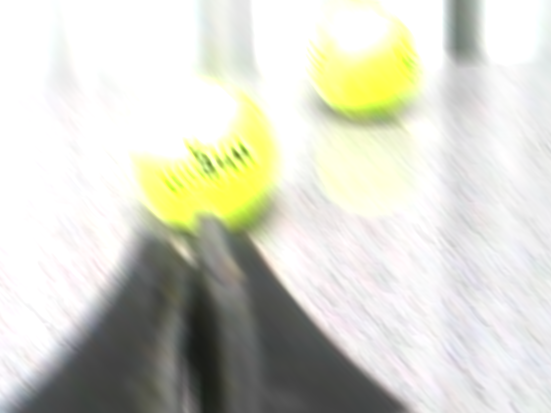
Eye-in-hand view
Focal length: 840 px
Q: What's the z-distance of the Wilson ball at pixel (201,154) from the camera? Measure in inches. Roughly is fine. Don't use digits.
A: Fifteen inches
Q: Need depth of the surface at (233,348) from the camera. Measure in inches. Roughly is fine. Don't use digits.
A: Four inches
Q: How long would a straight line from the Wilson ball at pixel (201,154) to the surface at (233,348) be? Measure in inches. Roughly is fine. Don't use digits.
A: Eleven inches
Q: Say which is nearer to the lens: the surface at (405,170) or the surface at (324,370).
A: The surface at (324,370)
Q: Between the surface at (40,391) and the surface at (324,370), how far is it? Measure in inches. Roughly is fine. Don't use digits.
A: One inch
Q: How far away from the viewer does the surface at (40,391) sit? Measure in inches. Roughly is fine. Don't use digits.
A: Three inches
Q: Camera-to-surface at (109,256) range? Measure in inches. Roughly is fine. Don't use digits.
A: Fifteen inches
